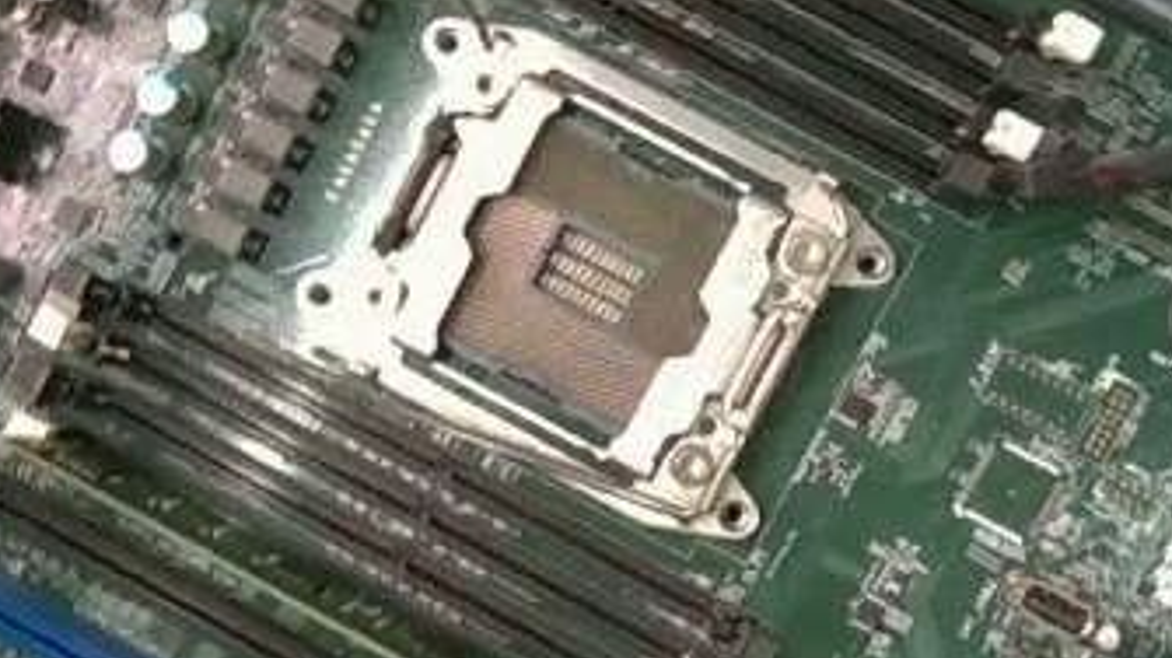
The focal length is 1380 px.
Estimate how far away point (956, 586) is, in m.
0.28
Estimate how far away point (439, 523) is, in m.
0.28
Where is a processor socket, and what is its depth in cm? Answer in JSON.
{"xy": [589, 288], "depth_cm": 27.5}
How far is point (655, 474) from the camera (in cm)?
27.2
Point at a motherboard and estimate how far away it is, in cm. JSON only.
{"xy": [467, 446], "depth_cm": 28.0}
